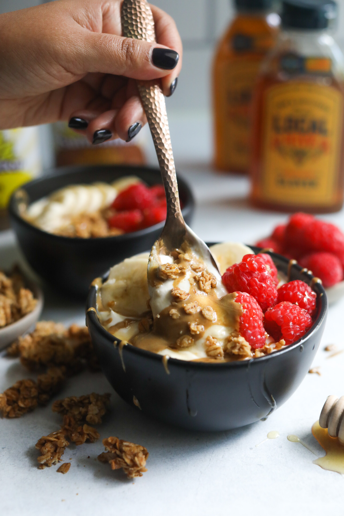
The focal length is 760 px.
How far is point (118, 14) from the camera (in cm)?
44.0
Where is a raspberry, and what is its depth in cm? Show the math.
Position in the image: (251, 280)
Edge pixels: (232, 265), (276, 299)
Size in the image = sqrt((276 - 232)^2 + (299 - 265)^2) = 56 px
Physical size: about 2.8 cm
Distance = focal length * physical size / size in the image = 760 * 2.8 / 56 = 38.0 cm
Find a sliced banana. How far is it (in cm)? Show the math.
Position in the image: (127, 287)
Edge pixels: (119, 313), (138, 254)
Size in the image = sqrt((138 - 119)^2 + (313 - 254)^2) = 62 px
Physical size: about 3.2 cm
Distance = focal length * physical size / size in the image = 760 * 3.2 / 62 = 39.2 cm
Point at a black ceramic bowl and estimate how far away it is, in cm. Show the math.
Position in the image: (203, 380)
Edge pixels: (111, 384), (311, 363)
Size in the image = sqrt((311 - 111)^2 + (384 - 363)^2) = 201 px
Physical size: about 9.3 cm
Distance = focal length * physical size / size in the image = 760 * 9.3 / 201 = 35.2 cm
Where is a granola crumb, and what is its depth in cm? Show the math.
Position in the image: (84, 407)
Edge pixels: (52, 408), (108, 406)
Size in the image = sqrt((108 - 52)^2 + (408 - 406)^2) = 56 px
Physical size: about 2.9 cm
Distance = focal length * physical size / size in the image = 760 * 2.9 / 56 = 39.4 cm
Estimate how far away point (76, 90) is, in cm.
48.7
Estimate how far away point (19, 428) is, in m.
0.393
